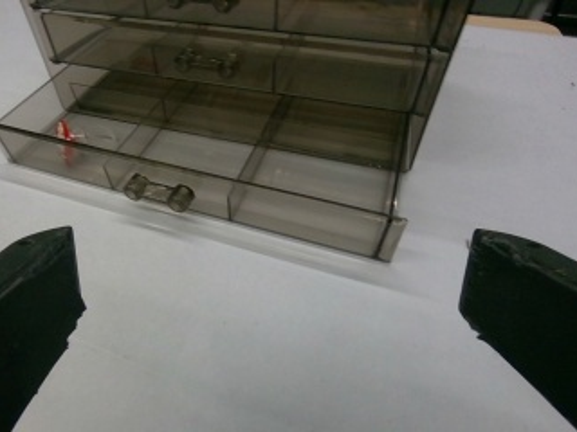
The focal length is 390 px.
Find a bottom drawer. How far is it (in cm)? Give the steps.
Pixel: (267, 161)
Edges: (24, 102), (395, 187)
Size in pixels = √((395 − 24)² + (187 − 102)²) = 381 px
Real size ≈ 22.5 cm
Distance = focal length × real size ÷ size in pixels = 390 × 22.5 ÷ 381 = 23.0 cm
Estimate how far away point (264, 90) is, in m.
0.211
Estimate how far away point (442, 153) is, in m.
0.232
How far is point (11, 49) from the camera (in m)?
0.359
